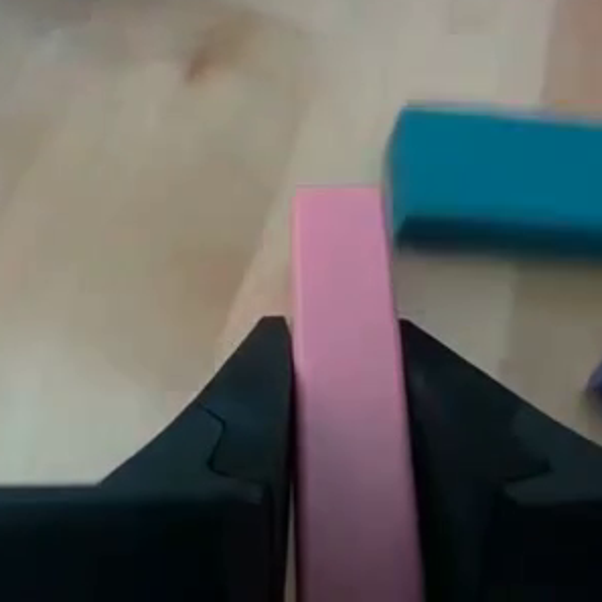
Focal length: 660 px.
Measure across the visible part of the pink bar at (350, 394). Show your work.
Actual span: about 1.4 cm
Endpoints: (297, 396), (404, 393)
Apparent span = sqrt((404 - 297)^2 + (396 - 393)^2) = 107 px
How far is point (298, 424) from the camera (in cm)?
7.9
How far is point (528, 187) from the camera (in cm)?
10.8
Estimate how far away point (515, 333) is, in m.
0.111
